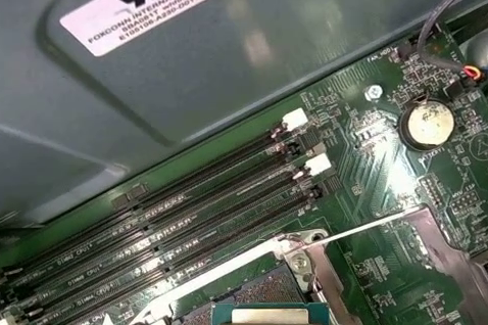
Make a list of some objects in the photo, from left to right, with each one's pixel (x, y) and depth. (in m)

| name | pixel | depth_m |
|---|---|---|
| metal screw | [299, 263] | 0.175 |
| metal screw | [374, 92] | 0.182 |

